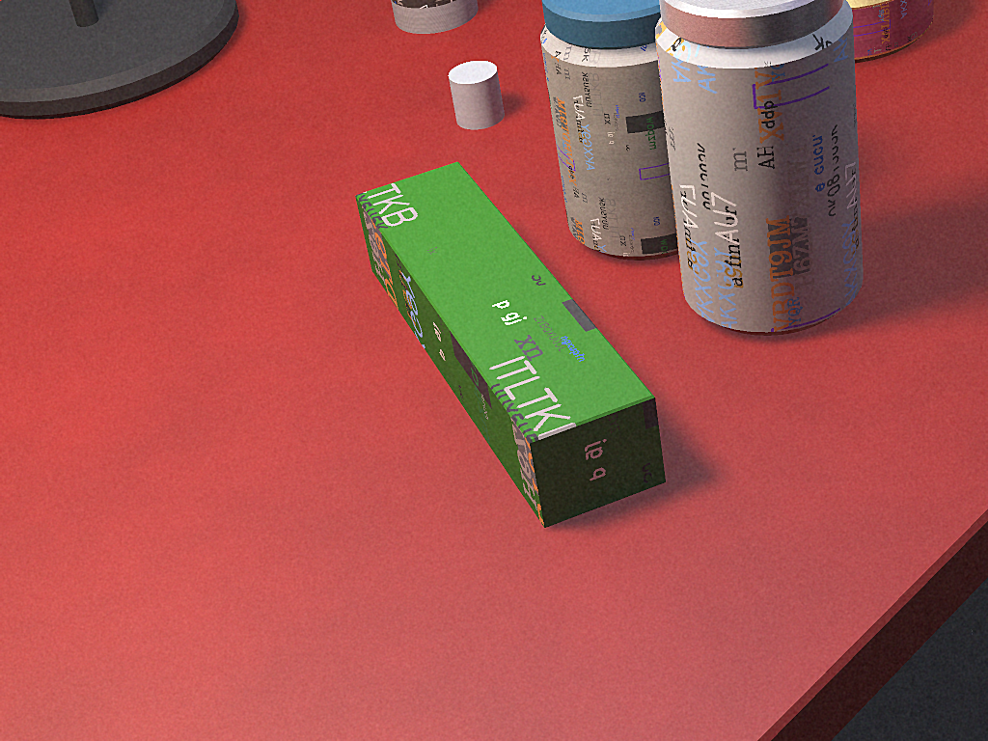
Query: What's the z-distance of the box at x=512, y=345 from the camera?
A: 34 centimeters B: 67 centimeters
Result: B
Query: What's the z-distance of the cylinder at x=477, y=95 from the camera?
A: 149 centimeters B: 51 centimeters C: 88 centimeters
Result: C
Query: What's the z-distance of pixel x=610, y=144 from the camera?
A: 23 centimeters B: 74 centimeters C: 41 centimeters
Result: B
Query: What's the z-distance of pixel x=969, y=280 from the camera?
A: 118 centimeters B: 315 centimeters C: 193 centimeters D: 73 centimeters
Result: D
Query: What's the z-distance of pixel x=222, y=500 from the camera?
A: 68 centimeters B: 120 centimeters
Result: A
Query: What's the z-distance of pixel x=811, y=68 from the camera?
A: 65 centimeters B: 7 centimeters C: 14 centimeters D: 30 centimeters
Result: A
